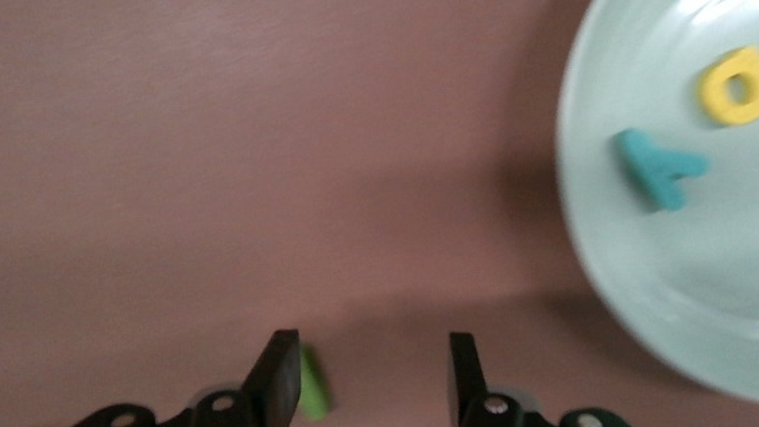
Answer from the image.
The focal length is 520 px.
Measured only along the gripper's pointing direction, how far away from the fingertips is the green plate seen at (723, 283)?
Around 4 cm.
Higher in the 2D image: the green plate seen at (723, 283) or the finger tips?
The green plate seen at (723, 283).
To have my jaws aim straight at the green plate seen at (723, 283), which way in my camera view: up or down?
Up.
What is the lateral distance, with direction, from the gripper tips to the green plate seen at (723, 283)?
Right: 13 cm.
